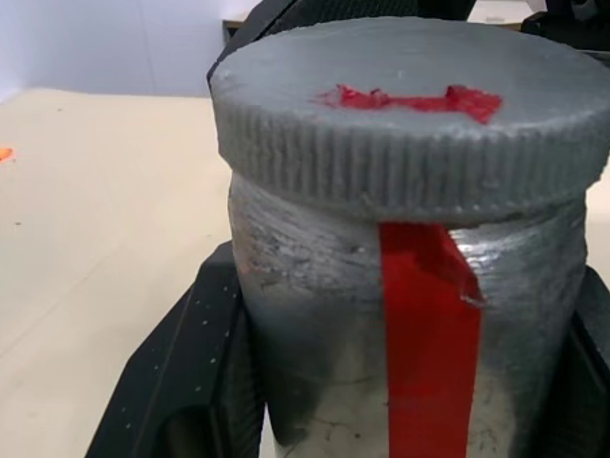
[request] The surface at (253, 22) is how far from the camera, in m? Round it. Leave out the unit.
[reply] 0.09
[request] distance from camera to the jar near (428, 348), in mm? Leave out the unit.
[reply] 57
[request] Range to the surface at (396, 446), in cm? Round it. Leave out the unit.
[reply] 6
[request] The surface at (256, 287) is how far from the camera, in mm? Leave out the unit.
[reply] 65
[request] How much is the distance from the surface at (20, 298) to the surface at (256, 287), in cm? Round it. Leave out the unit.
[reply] 31
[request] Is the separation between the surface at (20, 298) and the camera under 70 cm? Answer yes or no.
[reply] yes
